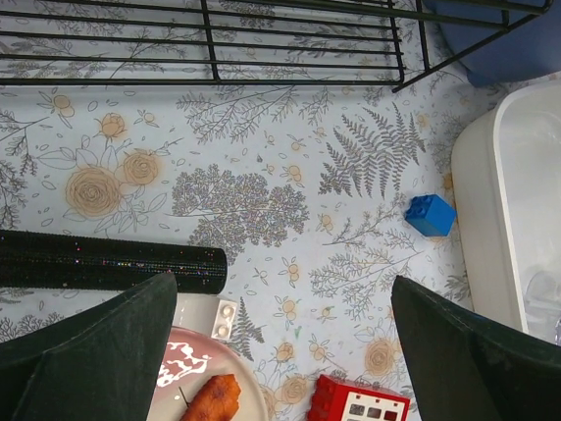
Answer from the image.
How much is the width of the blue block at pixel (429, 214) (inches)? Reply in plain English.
The blue block at pixel (429, 214) is approximately 2.1 in in width.

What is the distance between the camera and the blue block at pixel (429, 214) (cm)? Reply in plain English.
The blue block at pixel (429, 214) appears at a camera distance of 41.1 cm.

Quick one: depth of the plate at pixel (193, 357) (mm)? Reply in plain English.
The distance from the camera to the plate at pixel (193, 357) is 324 mm.

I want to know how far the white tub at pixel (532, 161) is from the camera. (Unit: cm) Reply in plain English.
The white tub at pixel (532, 161) appears at a camera distance of 53.5 cm.

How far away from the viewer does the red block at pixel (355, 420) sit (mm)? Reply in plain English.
The range from the camera to the red block at pixel (355, 420) is 365 mm.

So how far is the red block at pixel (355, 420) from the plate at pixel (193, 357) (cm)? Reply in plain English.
In the real scene, the red block at pixel (355, 420) and the plate at pixel (193, 357) are separated by 16.7 cm, point to point.

